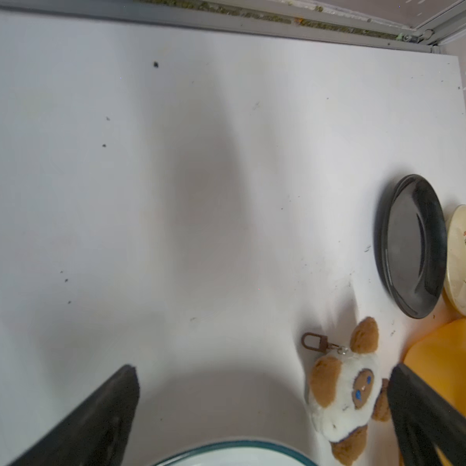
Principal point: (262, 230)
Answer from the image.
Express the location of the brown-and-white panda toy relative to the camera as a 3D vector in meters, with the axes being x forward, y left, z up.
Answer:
(0.179, -0.059, -0.110)
